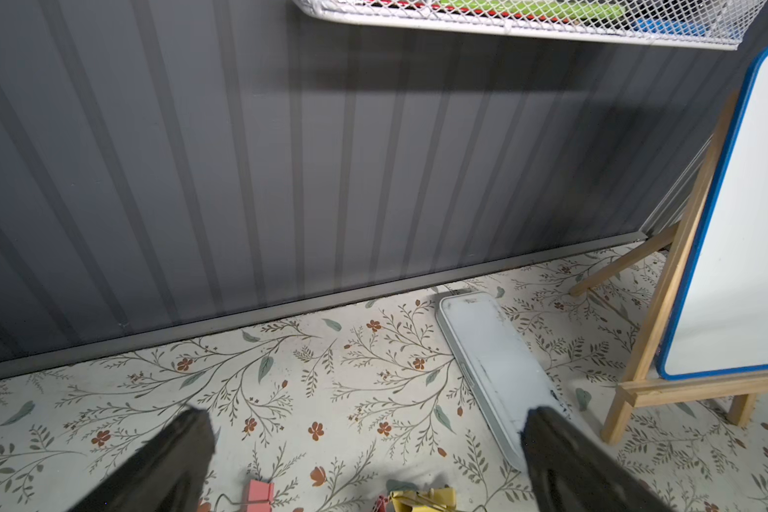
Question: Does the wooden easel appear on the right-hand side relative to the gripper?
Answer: Yes

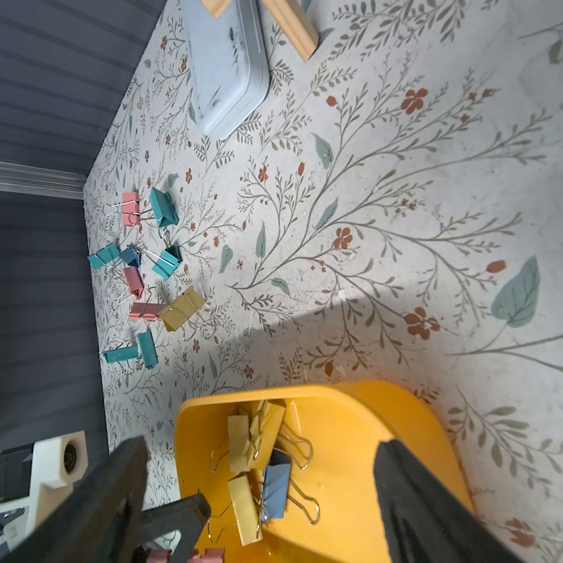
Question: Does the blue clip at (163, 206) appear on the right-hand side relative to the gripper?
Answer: No

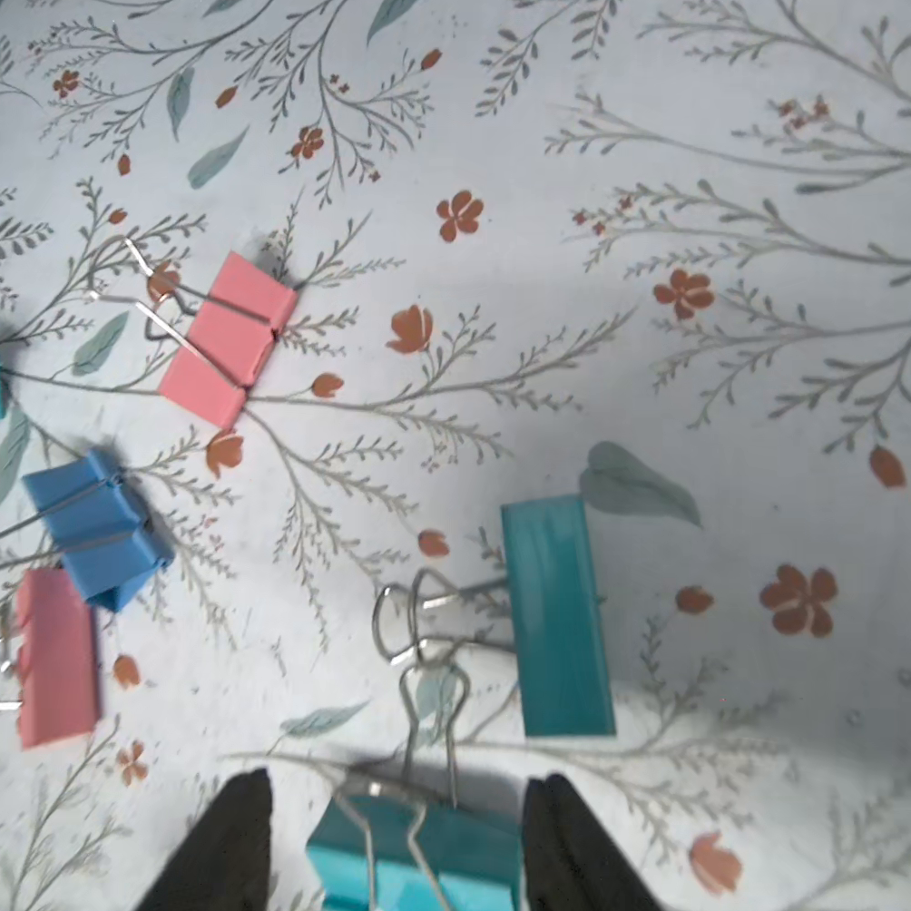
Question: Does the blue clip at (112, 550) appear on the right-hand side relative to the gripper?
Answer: No

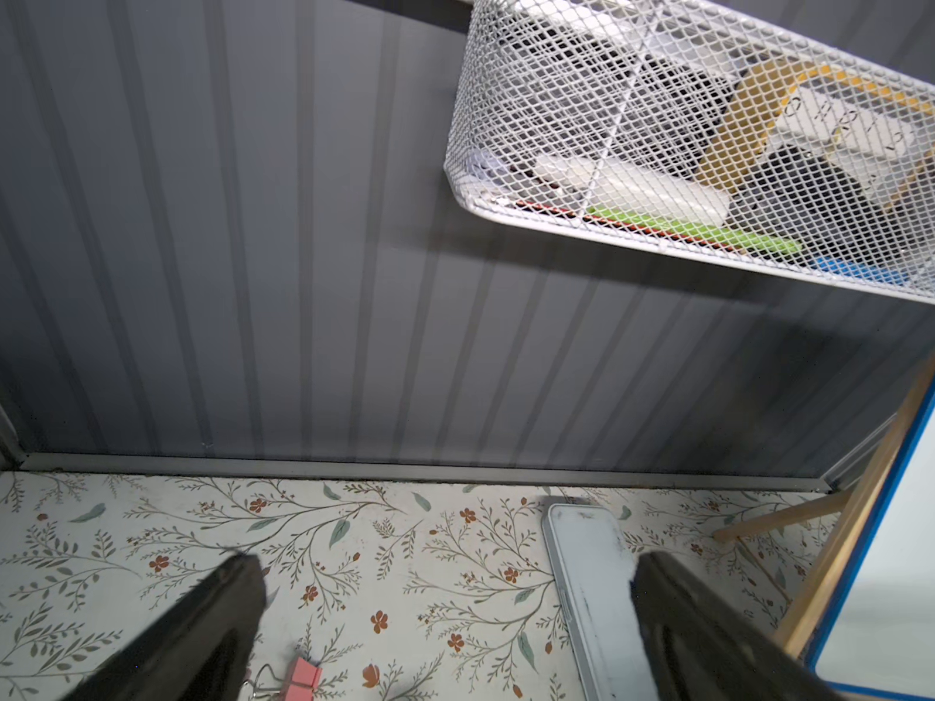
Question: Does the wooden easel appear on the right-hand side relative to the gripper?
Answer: Yes

